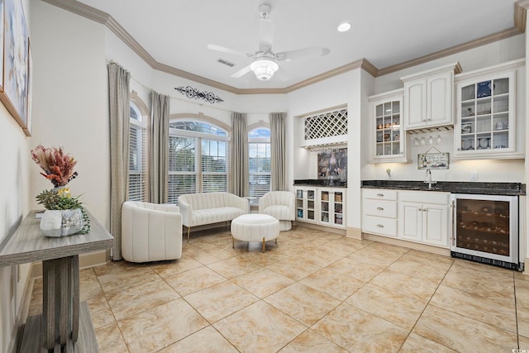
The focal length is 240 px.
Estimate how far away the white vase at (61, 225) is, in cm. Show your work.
Edge pixels: (39, 224), (83, 222)
True span ~ 25.7 cm
Span in the image = sqrt((83 - 39)**2 + (224 - 222)**2) = 44 px
Depth = focal length * true span / span in the image = 240 * 25.7 / 44 = 140.2 cm
